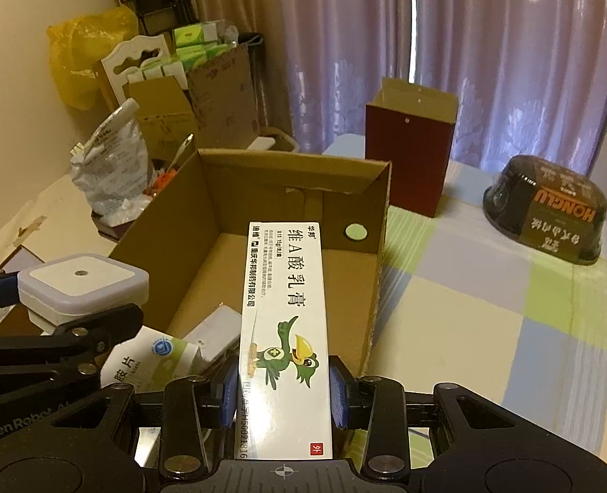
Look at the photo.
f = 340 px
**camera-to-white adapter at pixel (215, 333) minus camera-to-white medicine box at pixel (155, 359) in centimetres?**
6.6 cm

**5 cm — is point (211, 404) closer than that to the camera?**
no

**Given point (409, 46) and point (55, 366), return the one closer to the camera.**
point (55, 366)

